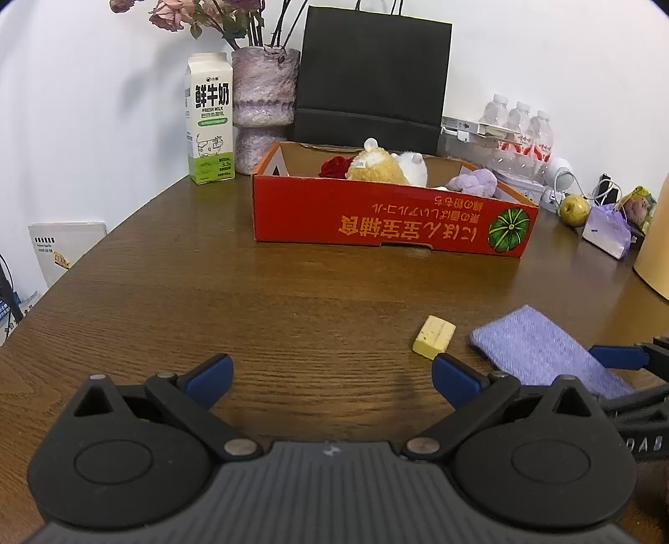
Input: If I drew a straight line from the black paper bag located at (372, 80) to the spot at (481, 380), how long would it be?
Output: I get 513 millimetres.
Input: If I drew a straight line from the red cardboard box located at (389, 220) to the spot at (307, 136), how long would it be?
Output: I get 288 millimetres.
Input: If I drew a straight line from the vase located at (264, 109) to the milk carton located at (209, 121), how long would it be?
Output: I get 94 millimetres.
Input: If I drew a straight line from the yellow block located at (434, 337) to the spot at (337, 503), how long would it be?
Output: I get 169 millimetres.
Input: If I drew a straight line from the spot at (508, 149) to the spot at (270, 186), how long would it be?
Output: I get 542 millimetres.
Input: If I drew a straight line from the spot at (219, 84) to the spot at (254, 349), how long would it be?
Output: I get 445 millimetres.
